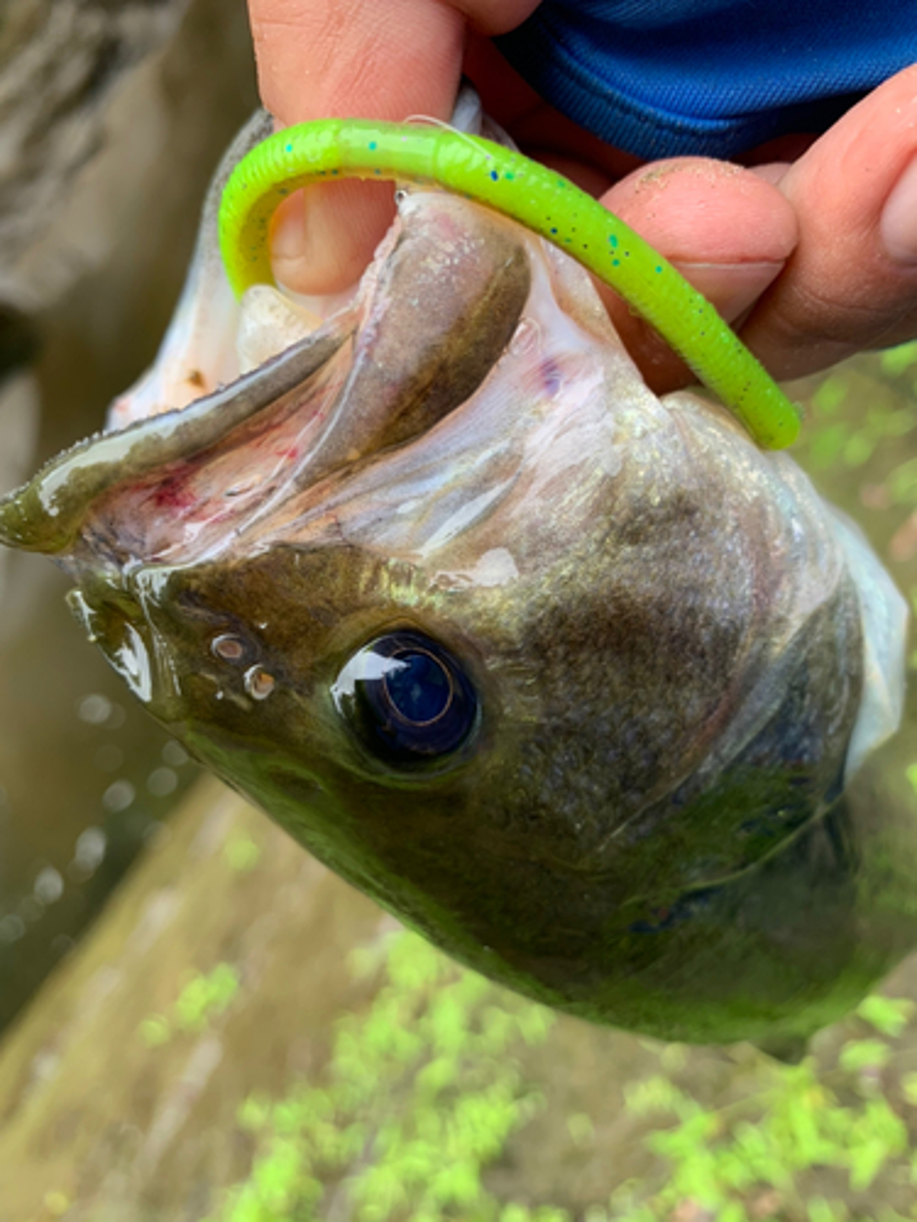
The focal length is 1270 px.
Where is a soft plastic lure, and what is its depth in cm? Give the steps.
Location: (519, 204)
Edges: (265, 140), (798, 414)
Size in the image = √((798 − 265)² + (414 − 140)²) = 599 px
Real size ≈ 7.2 cm
Distance from the camera = focal length × real size / size in the image = 1270 × 7.2 / 599 = 15.3 cm
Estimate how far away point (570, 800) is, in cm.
16.2
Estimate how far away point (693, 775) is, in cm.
16.9
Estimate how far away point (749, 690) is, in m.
0.170
